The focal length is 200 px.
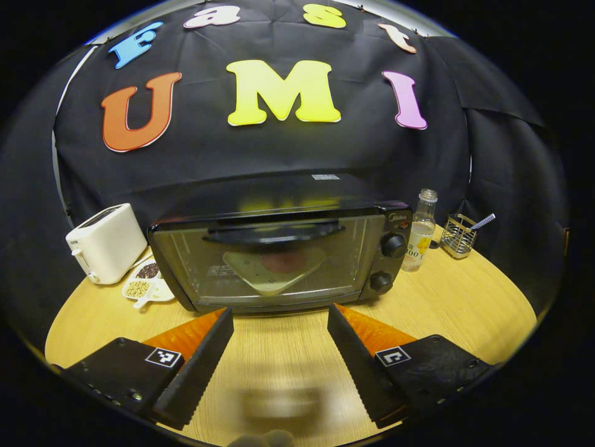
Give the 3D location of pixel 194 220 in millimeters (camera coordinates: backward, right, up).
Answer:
(-186, -106, 5)

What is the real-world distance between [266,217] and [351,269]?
0.439 ft

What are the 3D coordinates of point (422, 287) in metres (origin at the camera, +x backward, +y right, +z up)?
(-0.306, 0.242, -0.136)

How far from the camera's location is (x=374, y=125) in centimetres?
53.3

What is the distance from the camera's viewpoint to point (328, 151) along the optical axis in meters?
0.543

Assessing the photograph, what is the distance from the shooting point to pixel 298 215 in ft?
0.651

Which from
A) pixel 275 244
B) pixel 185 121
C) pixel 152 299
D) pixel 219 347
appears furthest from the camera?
pixel 185 121

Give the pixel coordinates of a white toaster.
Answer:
(106, 243)

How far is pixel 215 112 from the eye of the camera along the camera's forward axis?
17.40 inches

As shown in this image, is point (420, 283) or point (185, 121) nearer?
point (420, 283)

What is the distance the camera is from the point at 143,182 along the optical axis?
44.6cm

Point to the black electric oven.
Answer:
(284, 248)

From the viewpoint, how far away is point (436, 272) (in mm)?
340

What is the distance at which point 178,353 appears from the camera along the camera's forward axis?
6.2 cm

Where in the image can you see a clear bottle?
(421, 232)

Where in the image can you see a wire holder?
[458,235]

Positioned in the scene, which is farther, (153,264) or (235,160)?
(235,160)

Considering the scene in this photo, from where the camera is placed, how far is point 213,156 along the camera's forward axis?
0.484m

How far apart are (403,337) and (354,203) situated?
0.166 m

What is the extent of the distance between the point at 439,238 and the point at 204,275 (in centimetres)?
57.7

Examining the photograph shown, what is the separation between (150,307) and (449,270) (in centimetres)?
62.0
